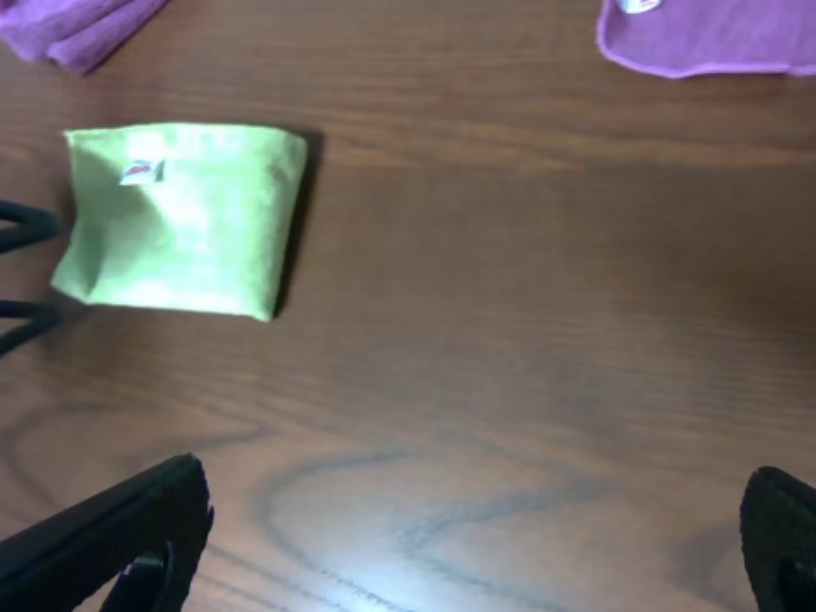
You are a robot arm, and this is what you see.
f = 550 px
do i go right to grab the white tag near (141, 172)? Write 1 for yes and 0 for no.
0
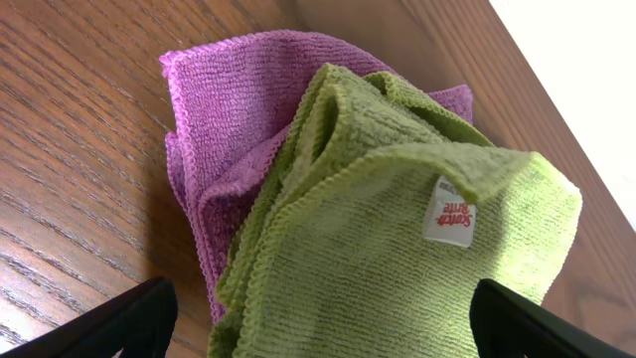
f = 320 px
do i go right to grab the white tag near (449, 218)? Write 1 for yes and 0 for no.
1
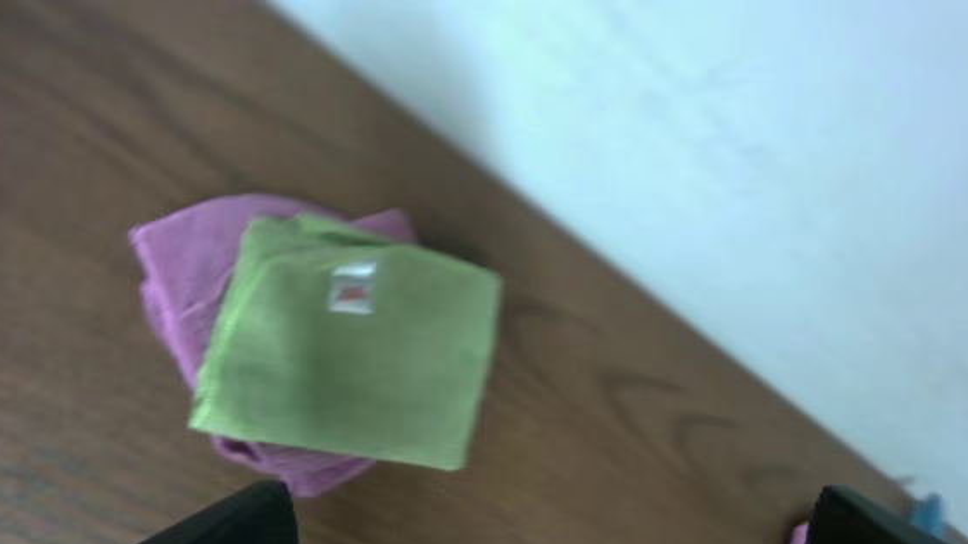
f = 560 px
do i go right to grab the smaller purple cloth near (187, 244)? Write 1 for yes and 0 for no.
0
